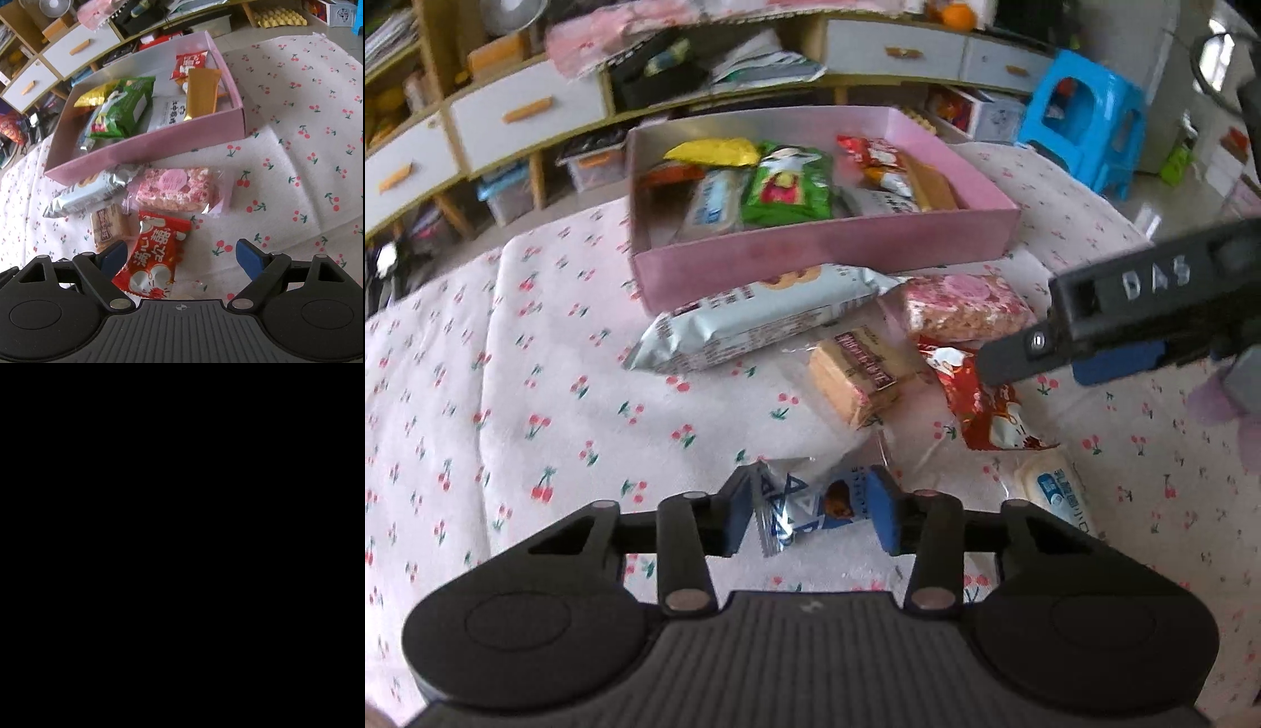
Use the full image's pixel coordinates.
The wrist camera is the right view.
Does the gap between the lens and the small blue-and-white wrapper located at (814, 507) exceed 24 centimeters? No.
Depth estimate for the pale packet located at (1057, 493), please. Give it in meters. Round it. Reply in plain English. In this image, the depth of the pale packet located at (1057, 493) is roughly 0.15 meters.
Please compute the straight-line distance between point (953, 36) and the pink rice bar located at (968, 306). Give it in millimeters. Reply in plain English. Point (953, 36) and the pink rice bar located at (968, 306) sit about 1193 millimeters from each other.
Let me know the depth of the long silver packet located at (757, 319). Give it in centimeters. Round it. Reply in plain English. Along the camera's viewing axis, the long silver packet located at (757, 319) is 19 centimeters out.
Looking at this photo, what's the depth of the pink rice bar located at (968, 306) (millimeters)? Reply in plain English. Relative to the camera, the pink rice bar located at (968, 306) sits at a depth of 208 millimeters.
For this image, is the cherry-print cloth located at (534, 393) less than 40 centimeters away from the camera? Yes.
